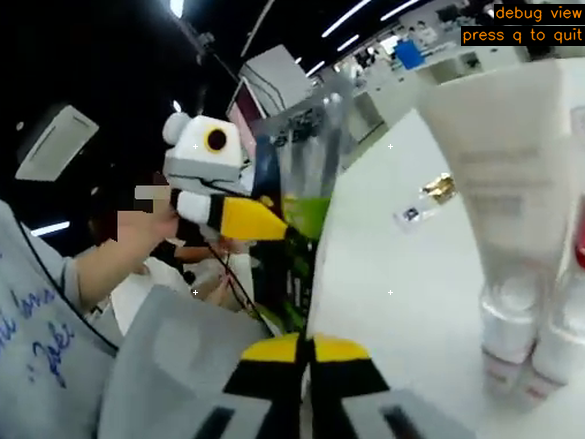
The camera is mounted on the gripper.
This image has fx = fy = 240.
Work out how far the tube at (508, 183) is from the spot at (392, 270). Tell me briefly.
Approximately 0.225 metres.

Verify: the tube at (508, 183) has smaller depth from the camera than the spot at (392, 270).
Yes

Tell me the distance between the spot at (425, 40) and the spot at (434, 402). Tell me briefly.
Best guess: 5.541 metres.

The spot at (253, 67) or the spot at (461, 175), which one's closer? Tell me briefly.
The spot at (461, 175), I think.

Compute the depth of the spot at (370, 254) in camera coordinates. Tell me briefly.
It's about 0.317 metres away.

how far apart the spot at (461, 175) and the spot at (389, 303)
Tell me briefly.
The distance is about 0.190 metres.

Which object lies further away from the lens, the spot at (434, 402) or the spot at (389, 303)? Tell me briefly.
The spot at (389, 303) is farther.

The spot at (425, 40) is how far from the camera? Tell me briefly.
It's roughly 3.311 metres from the lens.

